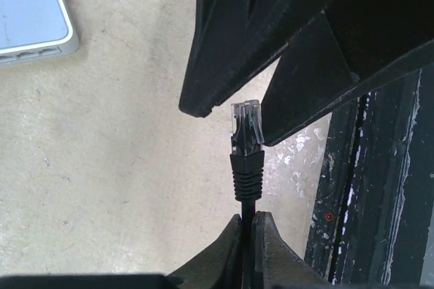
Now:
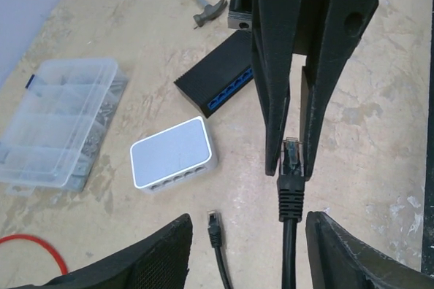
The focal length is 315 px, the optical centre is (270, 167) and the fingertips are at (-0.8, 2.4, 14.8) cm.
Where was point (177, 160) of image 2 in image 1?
[1, 26]
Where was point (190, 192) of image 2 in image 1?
[29, 84]
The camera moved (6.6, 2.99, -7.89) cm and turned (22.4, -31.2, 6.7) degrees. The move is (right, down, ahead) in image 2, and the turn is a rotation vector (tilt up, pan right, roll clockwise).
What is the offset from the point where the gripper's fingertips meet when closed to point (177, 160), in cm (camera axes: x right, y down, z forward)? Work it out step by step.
In image 1: (1, 26)
Lens distortion: small
Without the rotation = (1, 26) rotated by (-22.4, 31.2, -6.7) degrees = (223, 190)
Parallax in x = 223 - 177 = 46 px
Pixels from centre = 223 - 270 = -47 px
Depth = (focal length * move right - pixels from centre * move ahead) / parallax = (315 * 6.6 - (-47) * (-7.89)) / 46 = (2079 - 370.83) / 46 = 1708.17 / 46 = 37.1 cm
Right of the camera = (x - centre x) * depth / focal length = (177 - 270) * 37.1 / 315 = -11.0 cm
Down from the camera = (y - centre y) * depth / focal length = (160 - 167) * 37.1 / 315 = -0.8 cm
Offset = (right, down, depth) - fingertips = (-11.0, -0.8, 37.1) - (-0.8, 2.4, 14.8) = (-10.2, -3.2, 22.3) cm
Between the fingers? no
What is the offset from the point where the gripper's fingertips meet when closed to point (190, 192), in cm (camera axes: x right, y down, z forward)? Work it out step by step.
In image 1: (29, 84)
Lens distortion: small
Without the rotation = (29, 84) rotated by (-22.4, 31.2, -6.7) degrees = (238, 230)
Parallax in x = 238 - 190 = 48 px
Pixels from centre = 238 - 270 = -32 px
Depth = (focal length * move right - pixels from centre * move ahead) / parallax = (315 * 6.6 - (-32) * (-7.89)) / 48 = (2079 - 252.48) / 48 = 1826.52 / 48 = 38.1 cm
Right of the camera = (x - centre x) * depth / focal length = (190 - 270) * 38.1 / 315 = -9.7 cm
Down from the camera = (y - centre y) * depth / focal length = (192 - 167) * 38.1 / 315 = 3.0 cm
Offset = (right, down, depth) - fingertips = (-9.7, 3.0, 38.1) - (-0.8, 2.4, 14.8) = (-8.9, 0.6, 23.3) cm
Between the fingers? no
